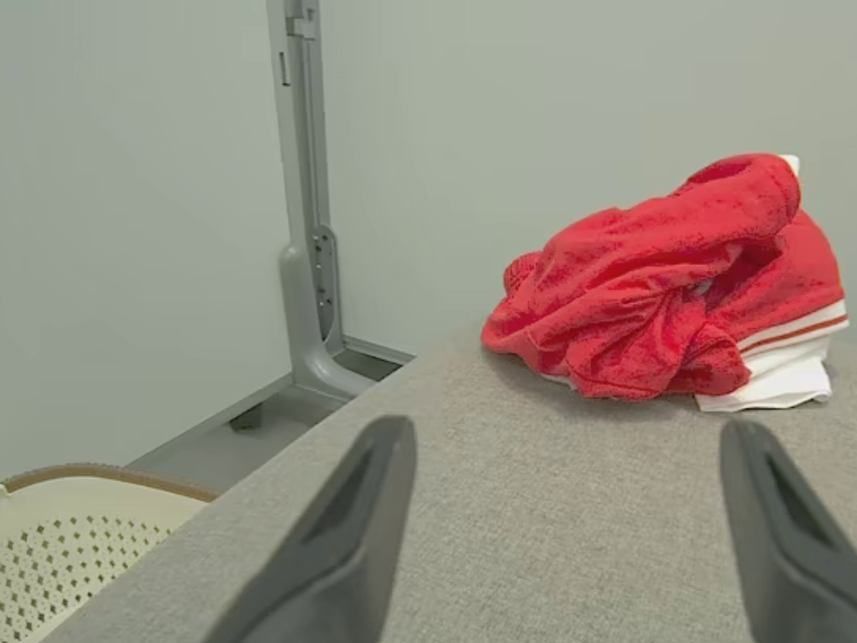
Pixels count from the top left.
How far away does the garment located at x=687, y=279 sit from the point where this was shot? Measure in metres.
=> About 0.391 m.
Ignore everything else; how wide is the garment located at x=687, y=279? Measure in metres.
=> About 0.108 m.
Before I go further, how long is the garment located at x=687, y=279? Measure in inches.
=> About 7.5 in.
